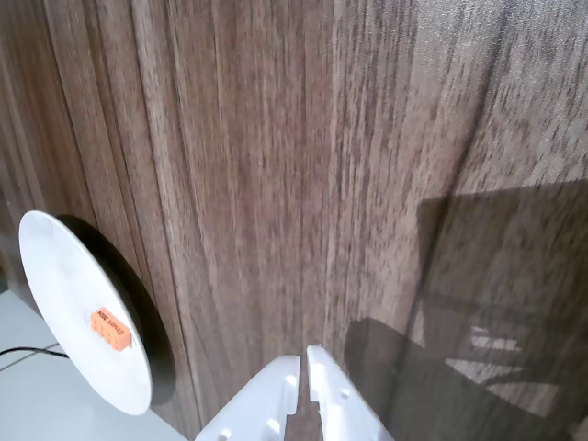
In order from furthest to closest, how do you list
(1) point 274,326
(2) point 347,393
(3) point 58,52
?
(3) point 58,52 > (1) point 274,326 > (2) point 347,393

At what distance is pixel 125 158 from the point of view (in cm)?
19.2

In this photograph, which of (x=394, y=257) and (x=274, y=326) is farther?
(x=274, y=326)

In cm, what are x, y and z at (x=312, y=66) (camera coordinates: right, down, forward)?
(1.5, -5.8, 10.7)

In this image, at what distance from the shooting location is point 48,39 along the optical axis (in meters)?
0.199

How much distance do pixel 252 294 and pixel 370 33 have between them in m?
0.120

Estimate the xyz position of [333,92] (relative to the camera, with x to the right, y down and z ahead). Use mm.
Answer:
(22, -49, 106)

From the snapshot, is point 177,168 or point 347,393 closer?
point 347,393

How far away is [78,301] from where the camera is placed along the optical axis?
317 mm

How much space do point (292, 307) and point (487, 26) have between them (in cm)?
12.0

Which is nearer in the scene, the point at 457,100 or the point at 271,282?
the point at 457,100

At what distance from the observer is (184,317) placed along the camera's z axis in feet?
0.703

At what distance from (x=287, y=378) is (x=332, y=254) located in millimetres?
57

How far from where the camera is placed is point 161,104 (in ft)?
0.515

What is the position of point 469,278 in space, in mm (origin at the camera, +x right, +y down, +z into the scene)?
(63, 12, 100)

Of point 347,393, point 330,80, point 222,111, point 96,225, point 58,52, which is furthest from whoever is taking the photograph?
point 96,225

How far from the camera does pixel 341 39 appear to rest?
3.90 inches

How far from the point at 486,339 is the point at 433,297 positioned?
0.020m

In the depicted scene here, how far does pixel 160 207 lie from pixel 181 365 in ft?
0.412

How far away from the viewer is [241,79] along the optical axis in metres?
0.125

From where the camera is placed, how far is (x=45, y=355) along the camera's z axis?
1.363 ft

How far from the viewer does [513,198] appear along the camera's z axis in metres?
0.087

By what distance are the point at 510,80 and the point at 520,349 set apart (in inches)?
3.07
